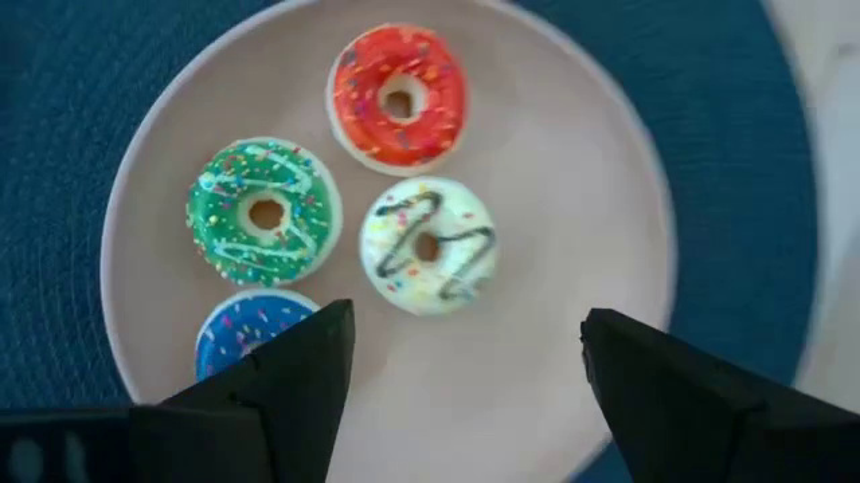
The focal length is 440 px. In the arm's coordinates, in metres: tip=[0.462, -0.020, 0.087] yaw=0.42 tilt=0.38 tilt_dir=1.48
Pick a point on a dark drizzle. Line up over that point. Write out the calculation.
Dark drizzle: pixel (461, 236)
Where the gripper would land: (441, 300)
Gap right in the picture: about 0.007 m
Gap up in the picture: about 0.022 m
Picture right, in the arm's axes = (cos(yaw), sin(yaw)) = (cos(0.42), sin(0.42)) = (0.913, 0.408)
Picture up, in the arm's axes = (-sin(yaw), cos(yaw)) = (-0.408, 0.913)
Move = gap right * picture right + gap up * picture up = 0.007 * (0.913, 0.408) + 0.022 * (-0.408, 0.913) = (-0.003, 0.023) m
New position = tip + move = (0.462, -0.020) + (-0.003, 0.023) = (0.459, 0.003) m
Distance to move = sqrt((-0.003)^2 + 0.023^2) = 0.023 m
Lined up before moving (within 0.02 m)? 0.023 >= 0.02, so no
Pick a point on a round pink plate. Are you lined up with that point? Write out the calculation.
Round pink plate: pixel (565, 201)
Where the gripper would land: (441, 300)
Gap right in the picture: about 0.054 m
Gap up in the picture: about 0.036 m
Picture right, in the arm's axes = (cos(yaw), sin(yaw)) = (cos(0.42), sin(0.42)) = (0.913, 0.408)
Picture up, in the arm's axes = (-sin(yaw), cos(yaw)) = (-0.408, 0.913)
Move = gap right * picture right + gap up * picture up = 0.054 * (0.913, 0.408) + 0.036 * (-0.408, 0.913) = (0.035, 0.055) m
New position = tip + move = (0.462, -0.020) + (0.035, 0.055) = (0.497, 0.035) m
Distance to move = sqrt(0.035^2 + 0.055^2) = 0.065 m
Lined up (within 0.02 m)? 0.065 >= 0.02, so no
